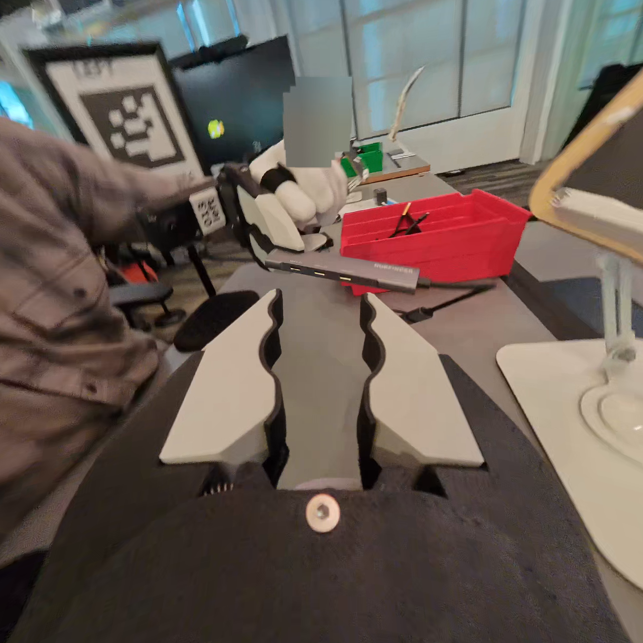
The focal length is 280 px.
Prompt: Tell me how far into the scene the spot at pixel (201, 81) sits, measured from the camera. Use m. Number only.
Response: 3.10

Prompt: Tell me which of the spot at pixel (574, 147) and the spot at pixel (439, 276) sits nearer to the lens.
Response: spot at pixel (574, 147)

Prompt: Say which is nearer to the lens: the spot at pixel (366, 186) or the spot at pixel (489, 48).
Response: spot at pixel (366, 186)

